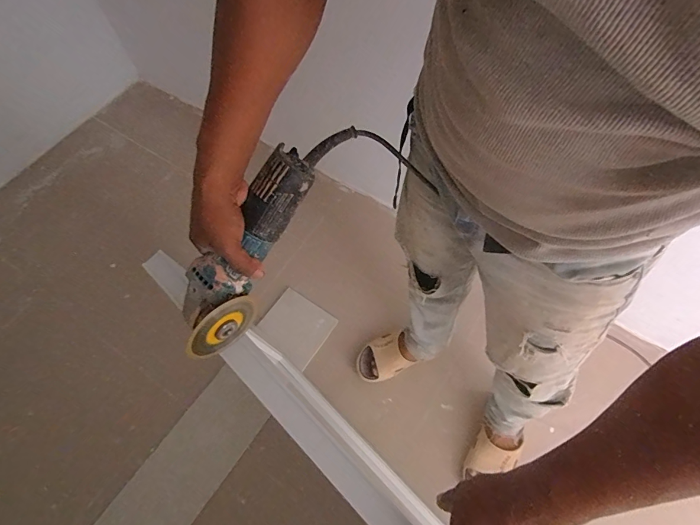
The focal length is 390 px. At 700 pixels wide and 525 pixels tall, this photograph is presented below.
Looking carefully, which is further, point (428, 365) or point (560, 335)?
point (428, 365)

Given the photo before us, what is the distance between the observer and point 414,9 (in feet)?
1.615

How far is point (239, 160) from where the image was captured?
398 millimetres

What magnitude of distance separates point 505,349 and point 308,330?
2.132 ft

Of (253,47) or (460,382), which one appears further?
(460,382)

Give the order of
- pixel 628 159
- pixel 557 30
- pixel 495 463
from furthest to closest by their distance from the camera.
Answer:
pixel 495 463 → pixel 628 159 → pixel 557 30

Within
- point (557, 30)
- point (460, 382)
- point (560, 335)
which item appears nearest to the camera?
point (557, 30)

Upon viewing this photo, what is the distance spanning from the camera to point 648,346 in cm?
116.4

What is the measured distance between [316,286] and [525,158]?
3.094ft

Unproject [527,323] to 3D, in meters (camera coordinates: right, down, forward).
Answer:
(0.236, 0.081, 0.519)

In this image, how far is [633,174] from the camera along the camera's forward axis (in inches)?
10.26

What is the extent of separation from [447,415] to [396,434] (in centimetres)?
14.6

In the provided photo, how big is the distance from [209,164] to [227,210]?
49 mm

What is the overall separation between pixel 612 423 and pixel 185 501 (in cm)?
103.2

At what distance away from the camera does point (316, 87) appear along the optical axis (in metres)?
0.525

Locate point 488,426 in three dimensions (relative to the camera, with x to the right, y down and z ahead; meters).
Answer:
(0.330, 0.390, 0.927)

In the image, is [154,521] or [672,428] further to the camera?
[154,521]

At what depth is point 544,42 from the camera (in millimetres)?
219

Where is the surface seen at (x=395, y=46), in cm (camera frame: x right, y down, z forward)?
(6.0, -28.5, 51.5)

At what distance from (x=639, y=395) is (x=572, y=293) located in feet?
0.583

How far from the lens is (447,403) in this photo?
3.430ft

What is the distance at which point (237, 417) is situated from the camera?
3.529 feet

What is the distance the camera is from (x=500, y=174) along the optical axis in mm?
310
